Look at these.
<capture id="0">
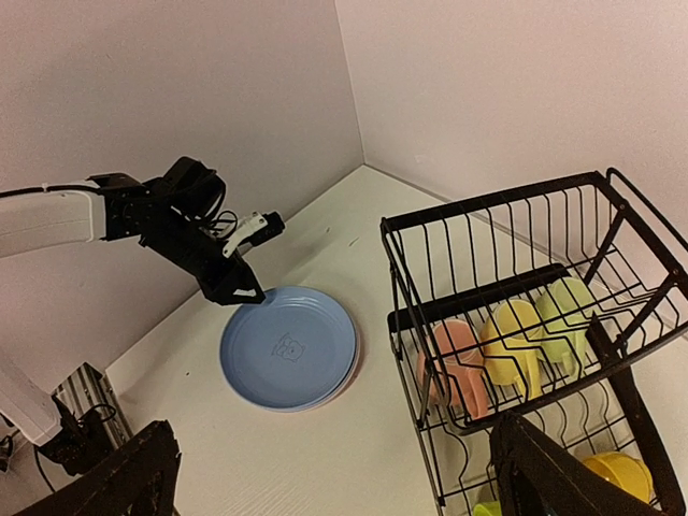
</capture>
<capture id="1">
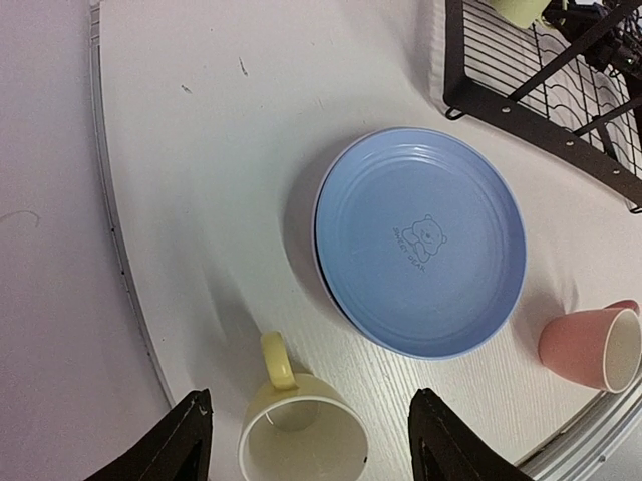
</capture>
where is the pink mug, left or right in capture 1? right
